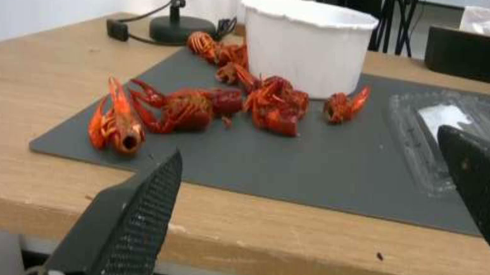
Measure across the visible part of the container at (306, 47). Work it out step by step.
True size ≈ 18.0 cm
Opposite edges: (246, 36), (363, 59)
Size in pixels = √((363 - 246)² + (59 - 36)²) = 119 px
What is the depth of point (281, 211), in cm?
25.3
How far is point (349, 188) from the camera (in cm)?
28.7
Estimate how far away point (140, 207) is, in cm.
8.8
